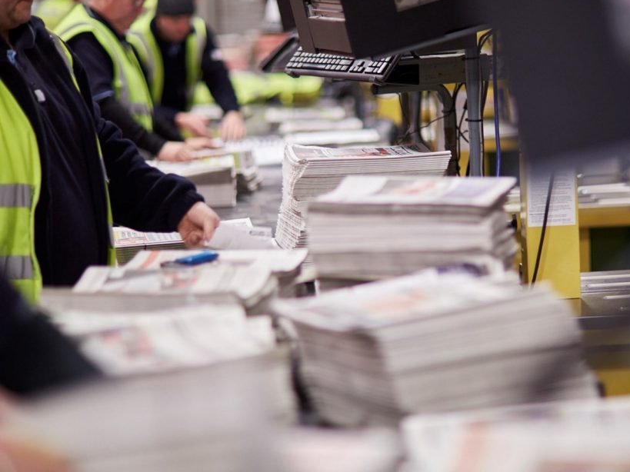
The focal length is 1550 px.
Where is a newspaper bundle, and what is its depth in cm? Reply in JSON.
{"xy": [435, 347], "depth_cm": 240.0}
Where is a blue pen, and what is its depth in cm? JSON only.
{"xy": [193, 260], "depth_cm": 289.0}
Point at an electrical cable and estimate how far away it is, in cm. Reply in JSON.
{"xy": [496, 109], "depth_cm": 364.6}
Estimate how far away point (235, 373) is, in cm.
230.6
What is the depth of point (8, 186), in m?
3.265
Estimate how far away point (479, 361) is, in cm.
241.9
